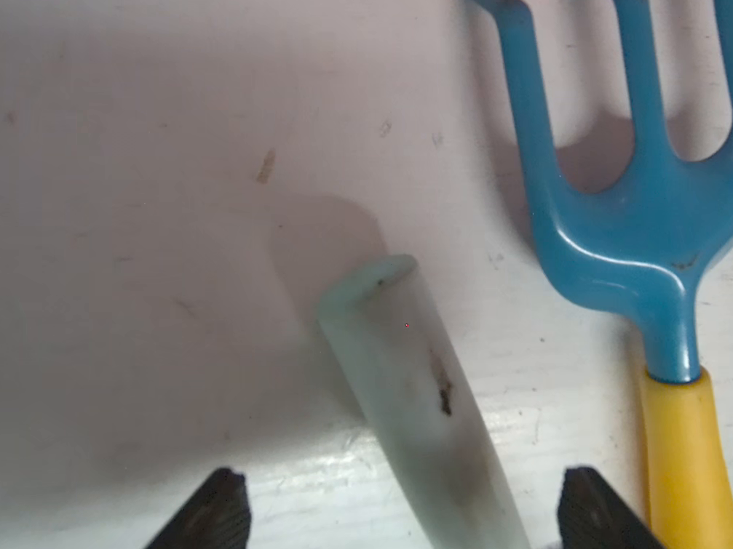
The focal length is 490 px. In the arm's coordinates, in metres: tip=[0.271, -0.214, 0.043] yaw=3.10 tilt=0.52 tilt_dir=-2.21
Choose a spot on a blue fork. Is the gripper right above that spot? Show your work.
Blue fork: pixel (630, 243)
Spot straight below the gripper: (395, 464)
Gap right in the image ≈ 0.060 m
Gap up in the image ≈ 0.041 m
Image right, in the arm's axes = (cos(yaw), sin(yaw)) = (cos(3.10), sin(3.10)) = (-0.999, 0.042)
Image up, in the arm's axes = (-sin(yaw), cos(yaw)) = (-0.042, -0.999)
Move = gap right × image right + gap up × image up = 0.060 × (-0.999, 0.042) + 0.041 × (-0.042, -0.999) = (-0.062, -0.038) m
Goal = tip + move = (0.271, -0.214) + (-0.062, -0.038) = (0.209, -0.252) m
Length of the move = √((-0.062)² + (-0.038)²) = 0.073 m
Lined up (within 0.02 m)? 0.073 ≥ 0.02, so no
